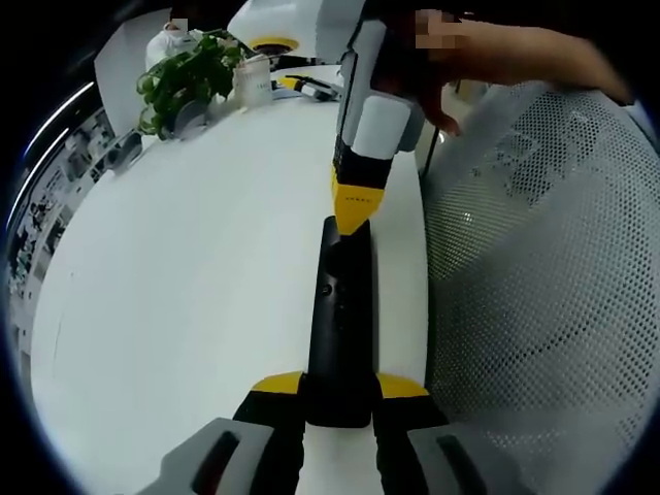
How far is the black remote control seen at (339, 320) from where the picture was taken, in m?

It's roughly 0.128 meters from the lens.

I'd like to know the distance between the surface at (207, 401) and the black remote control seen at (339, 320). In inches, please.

Around 4.4 inches, point to point.

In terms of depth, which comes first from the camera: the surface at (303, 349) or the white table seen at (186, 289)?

The closer one is the surface at (303, 349).

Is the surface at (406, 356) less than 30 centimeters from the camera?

yes

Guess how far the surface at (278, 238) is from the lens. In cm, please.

Roughly 17.8 centimeters from the viewpoint.

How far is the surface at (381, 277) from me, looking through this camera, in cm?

Roughly 15.7 centimeters.

